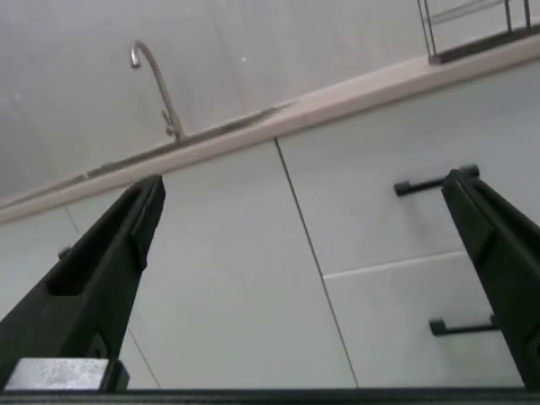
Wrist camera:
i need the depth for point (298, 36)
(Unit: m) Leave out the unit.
1.000
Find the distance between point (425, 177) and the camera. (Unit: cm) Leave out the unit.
47.8
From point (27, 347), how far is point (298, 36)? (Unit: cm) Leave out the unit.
105.4
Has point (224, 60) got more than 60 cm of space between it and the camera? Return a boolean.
true
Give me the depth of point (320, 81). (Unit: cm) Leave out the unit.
102.1
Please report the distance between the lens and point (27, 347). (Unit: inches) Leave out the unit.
2.7
